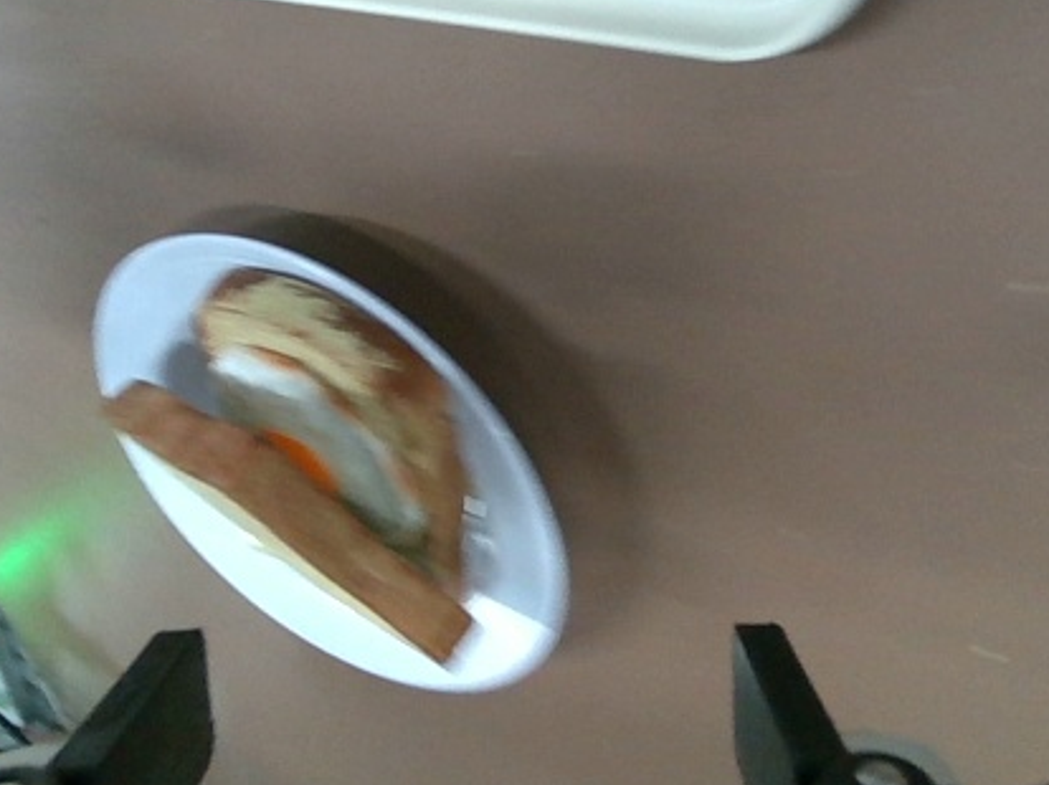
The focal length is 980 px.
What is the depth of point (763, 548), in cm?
33.6
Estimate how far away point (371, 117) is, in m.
0.32
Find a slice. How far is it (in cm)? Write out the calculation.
Position in the image: (219, 459)
Edge pixels: (129, 385), (454, 644)
Apparent size = √((454 − 129)² + (644 − 385)²) = 416 px
Real size ≈ 14.6 cm
Distance = focal length × real size ÷ apparent size = 980 × 14.6 ÷ 416 = 34.4 cm
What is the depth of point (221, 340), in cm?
33.5
